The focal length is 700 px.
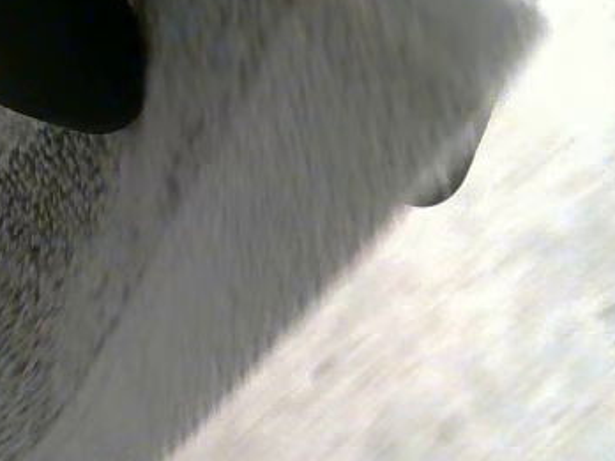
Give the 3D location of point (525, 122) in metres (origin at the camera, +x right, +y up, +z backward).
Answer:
(0.198, 0.100, -0.672)

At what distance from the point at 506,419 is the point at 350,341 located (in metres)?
0.139

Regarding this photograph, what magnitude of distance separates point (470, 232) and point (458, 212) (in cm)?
1.9

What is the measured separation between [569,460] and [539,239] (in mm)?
180

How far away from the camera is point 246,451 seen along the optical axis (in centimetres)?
51.9

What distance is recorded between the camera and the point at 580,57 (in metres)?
0.712

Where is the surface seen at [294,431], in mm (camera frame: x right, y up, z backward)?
(-12, -150, -534)

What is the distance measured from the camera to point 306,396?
543mm

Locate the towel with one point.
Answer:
(227,173)

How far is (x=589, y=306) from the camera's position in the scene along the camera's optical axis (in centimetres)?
64.2

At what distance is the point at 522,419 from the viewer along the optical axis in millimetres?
594

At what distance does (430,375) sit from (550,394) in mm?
105

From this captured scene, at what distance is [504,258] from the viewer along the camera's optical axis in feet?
2.058

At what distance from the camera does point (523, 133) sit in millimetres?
668

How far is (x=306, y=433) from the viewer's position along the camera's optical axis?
1.759 ft
